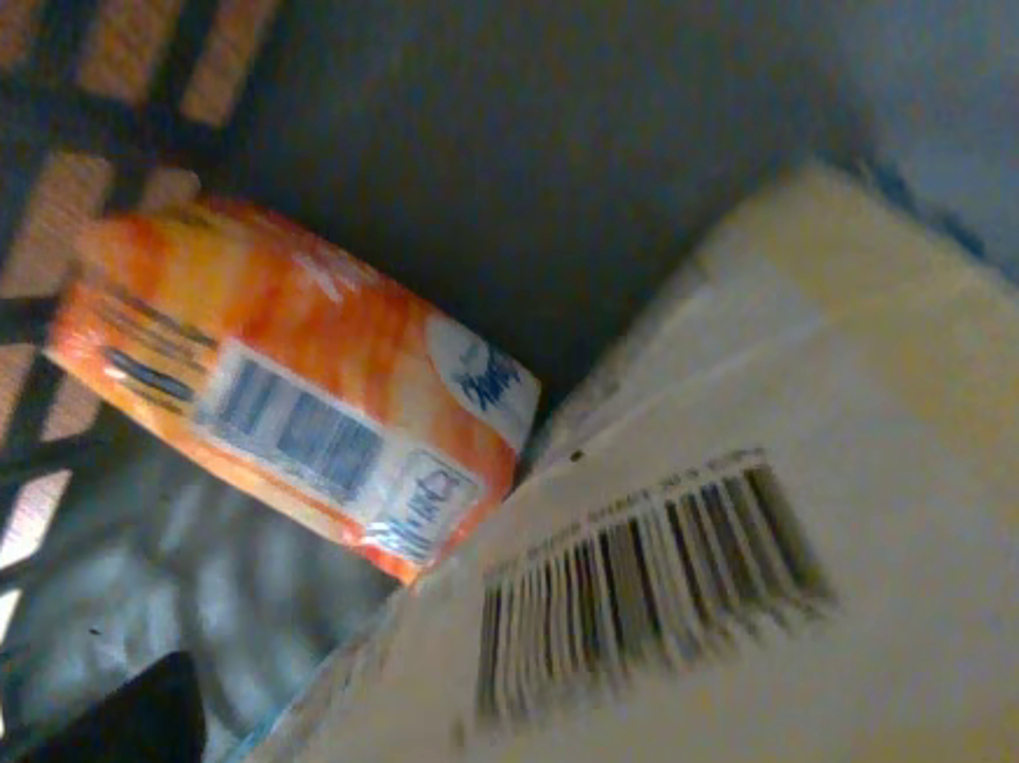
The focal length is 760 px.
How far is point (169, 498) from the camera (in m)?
0.185
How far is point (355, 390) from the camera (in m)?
0.116
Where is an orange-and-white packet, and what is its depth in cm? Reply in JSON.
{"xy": [334, 397], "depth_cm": 11.6}
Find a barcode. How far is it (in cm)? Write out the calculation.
Position in the image: (269, 416)
Opposite edges: (219, 388), (369, 474)
Span in pixels = √((369 − 219)² + (474 − 388)²) = 173 px
Physical span ≈ 2.6 cm
Depth = focal length × physical span ÷ span in pixels = 760 × 2.6 ÷ 173 = 11.4 cm
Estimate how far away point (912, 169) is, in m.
0.133
